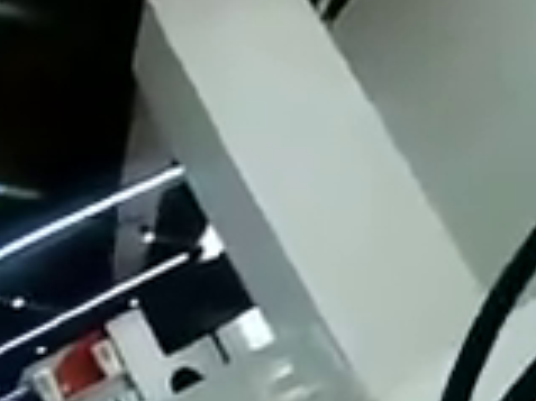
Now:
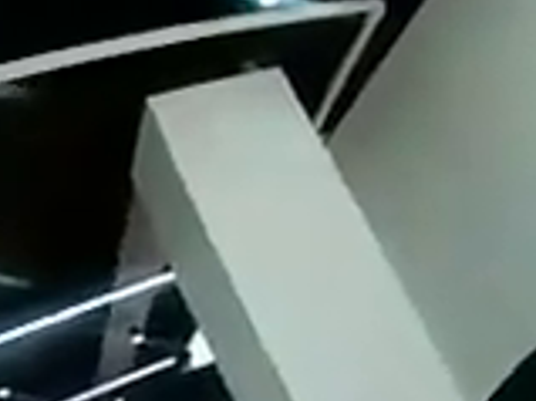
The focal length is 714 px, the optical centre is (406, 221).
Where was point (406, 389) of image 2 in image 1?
[414, 265]
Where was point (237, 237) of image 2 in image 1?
[243, 125]
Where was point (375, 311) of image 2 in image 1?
[385, 193]
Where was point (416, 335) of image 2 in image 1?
[426, 216]
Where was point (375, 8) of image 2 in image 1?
out of view
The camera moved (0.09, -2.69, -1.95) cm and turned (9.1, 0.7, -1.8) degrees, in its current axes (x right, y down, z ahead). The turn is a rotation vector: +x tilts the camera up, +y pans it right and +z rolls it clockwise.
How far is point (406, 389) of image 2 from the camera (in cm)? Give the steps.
Same point in image 1: (414, 265)
Lens distortion: small
Corrected for the turn = (414, 265) rotated by (-9.1, -0.7, 1.8) degrees = (402, 381)
Parallax in y = 381 - 389 = -8 px, too small to triangulate
Depth by eye ≈ 290.2 cm
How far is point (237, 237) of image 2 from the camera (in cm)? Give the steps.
Same point in image 1: (243, 125)
Lens distortion: small
Corrected for the turn = (243, 125) rotated by (-9.1, -0.7, 1.8) degrees = (237, 234)
Parallax in y = 234 - 237 = -3 px, too small to triangulate
Depth by eye ≈ 293.3 cm
